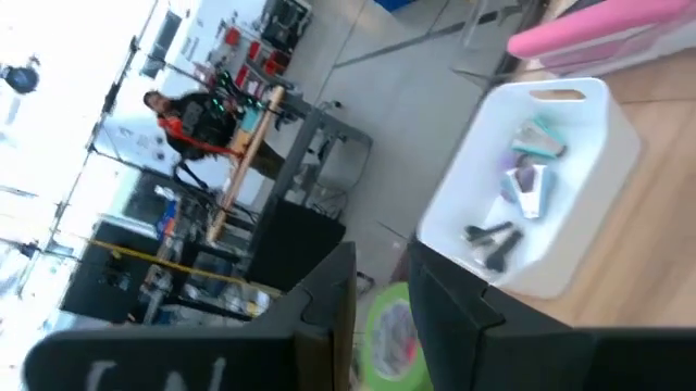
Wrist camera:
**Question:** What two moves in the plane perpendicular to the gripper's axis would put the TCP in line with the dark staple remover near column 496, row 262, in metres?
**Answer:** 0.142 m to the right; 0.134 m down.

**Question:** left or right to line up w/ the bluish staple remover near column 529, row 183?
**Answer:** Right.

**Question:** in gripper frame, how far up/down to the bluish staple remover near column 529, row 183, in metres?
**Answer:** 0.057 m down.

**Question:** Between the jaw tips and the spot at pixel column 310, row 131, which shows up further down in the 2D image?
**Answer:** The jaw tips.

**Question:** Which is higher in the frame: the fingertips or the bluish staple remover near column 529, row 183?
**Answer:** The bluish staple remover near column 529, row 183.

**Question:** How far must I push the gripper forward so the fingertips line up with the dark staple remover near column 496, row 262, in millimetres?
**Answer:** Roughly 229 mm.

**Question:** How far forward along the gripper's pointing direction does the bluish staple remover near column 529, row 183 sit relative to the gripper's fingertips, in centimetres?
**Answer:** Roughly 26.5 cm.

